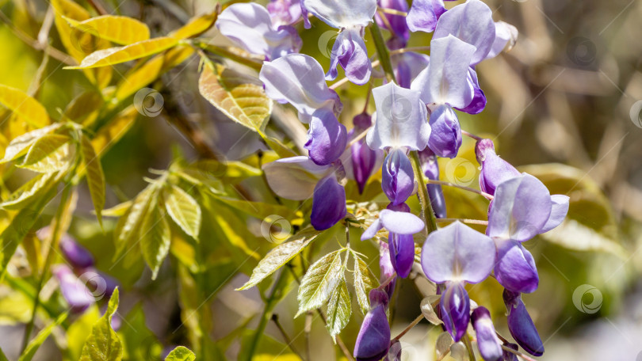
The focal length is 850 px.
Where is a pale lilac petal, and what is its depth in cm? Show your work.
Pixel: (299, 85)
Opposite edges: (263, 63), (340, 110)
Apparent size = sqrt((340 - 263)^2 + (110 - 63)^2) = 90 px
True size ≈ 2.6 cm
Distance from the camera = focal length * true size / apparent size = 850 * 2.6 / 90 = 24.6 cm
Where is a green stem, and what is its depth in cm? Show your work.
Pixel: (46, 264)
Opposite edges: (22, 352), (68, 183)
Apparent size = sqrt((68 - 22)^2 + (352 - 183)^2) = 175 px
True size ≈ 6.0 cm
Distance from the camera = focal length * true size / apparent size = 850 * 6.0 / 175 = 29.1 cm
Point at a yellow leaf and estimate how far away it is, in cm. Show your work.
Pixel: (126, 53)
Opposite edges: (65, 67), (178, 40)
Apparent size = sqrt((178 - 65)^2 + (67 - 40)^2) = 116 px
True size ≈ 3.6 cm
Distance from the camera = focal length * true size / apparent size = 850 * 3.6 / 116 = 26.4 cm
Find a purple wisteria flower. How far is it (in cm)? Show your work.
Pixel: (445, 92)
Opposite edges: (442, 155), (449, 35)
Apparent size = sqrt((449 - 442)^2 + (155 - 35)^2) = 120 px
True size ≈ 3.2 cm
Distance from the camera = focal length * true size / apparent size = 850 * 3.2 / 120 = 22.7 cm
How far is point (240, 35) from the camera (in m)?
0.272
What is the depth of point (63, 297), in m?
0.364
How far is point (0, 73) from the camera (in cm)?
37.0
